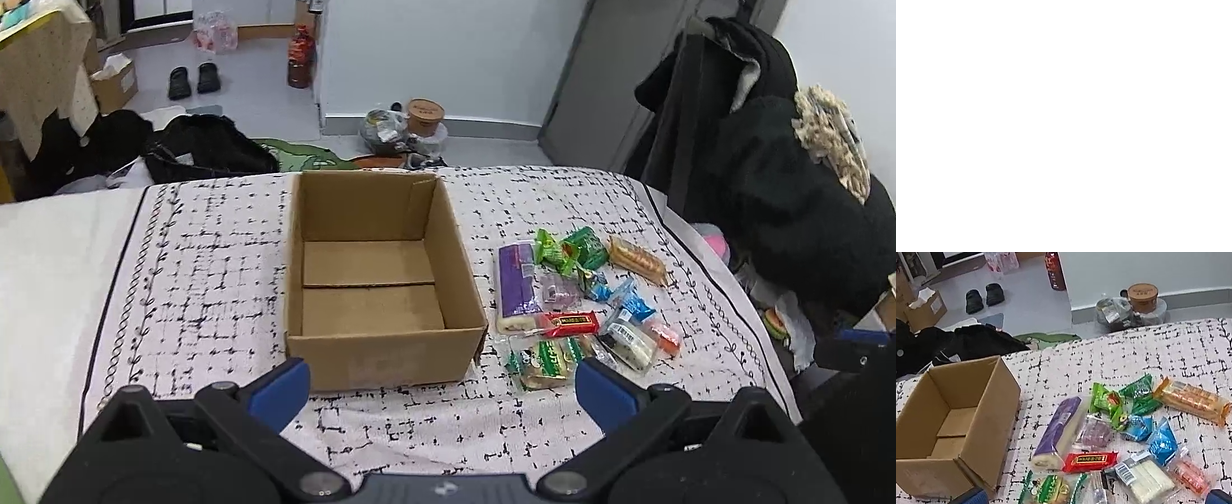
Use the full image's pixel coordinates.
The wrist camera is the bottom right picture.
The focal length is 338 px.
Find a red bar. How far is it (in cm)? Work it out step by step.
Pixel: (1089, 460)
Edges: (1063, 463), (1117, 460)
Size in the image = √((1117 − 1063)² + (463 − 460)²) = 54 px
Actual size ≈ 7.1 cm
Depth = focal length × actual size / size in the image = 338 × 7.1 / 54 = 44.4 cm
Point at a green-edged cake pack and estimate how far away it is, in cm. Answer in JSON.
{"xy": [1052, 494], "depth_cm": 39.6}
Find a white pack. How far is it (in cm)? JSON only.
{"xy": [1147, 478], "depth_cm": 37.7}
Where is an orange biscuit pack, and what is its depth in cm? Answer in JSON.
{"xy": [1194, 401], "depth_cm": 43.2}
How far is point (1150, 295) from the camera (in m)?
1.37
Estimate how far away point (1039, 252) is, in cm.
246.5
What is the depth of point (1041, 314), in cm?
175.9
